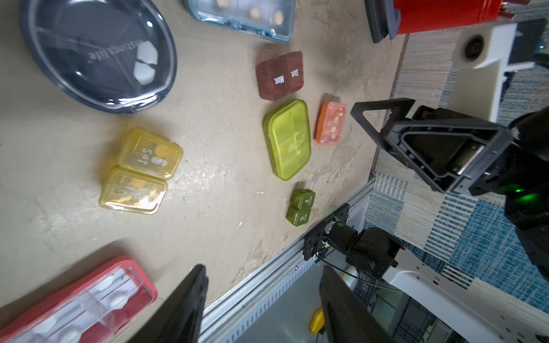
<question>Tell me whether the yellow-green lid at pixel 286,129 sits left of the fingers. Answer yes or no.</question>
<answer>No.</answer>
<question>Forward gap along the tool axis between gripper tips and the yellow-green lid at pixel 286,129? No need to be exact.</question>
<answer>7 inches.</answer>
